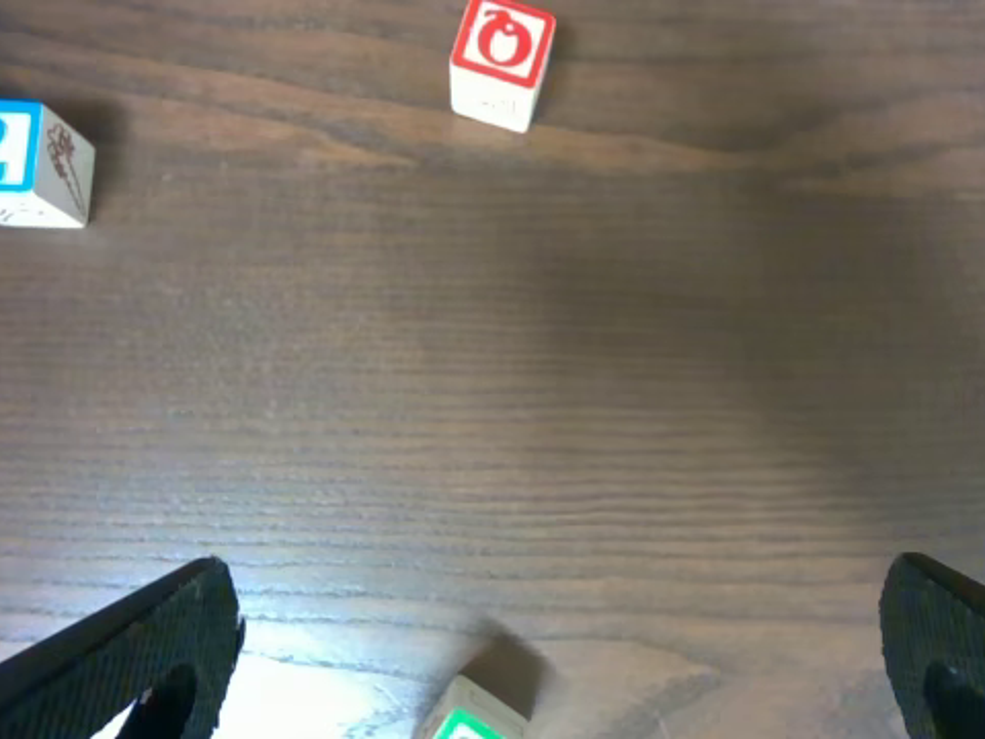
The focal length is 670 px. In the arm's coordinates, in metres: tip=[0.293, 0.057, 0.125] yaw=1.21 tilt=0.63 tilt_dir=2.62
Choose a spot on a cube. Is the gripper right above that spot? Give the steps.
Cube: at (499, 42)
Where the gripper would land: (504, 543)
Gap right in the picture ≈ -0.006 m
Gap up in the picture ≈ 0.164 m
Picture right, in the arm's axes = (cos(yaw), sin(yaw)) = (cos(1.21), sin(1.21)) = (0.353, 0.936)
Picture up, in the arm's axes = (-sin(yaw), cos(yaw)) = (-0.936, 0.353)
Move = gap right × picture right + gap up × picture up = -0.006 × (0.353, 0.936) + 0.164 × (-0.936, 0.353) = (-0.156, 0.052) m
New position = tip + move = (0.293, 0.057) + (-0.156, 0.052) = (0.137, 0.109) m
Distance to move = √((-0.156)² + 0.052²) = 0.164 m
Lined up (within 0.02 m)? 0.164 ≥ 0.02, so no
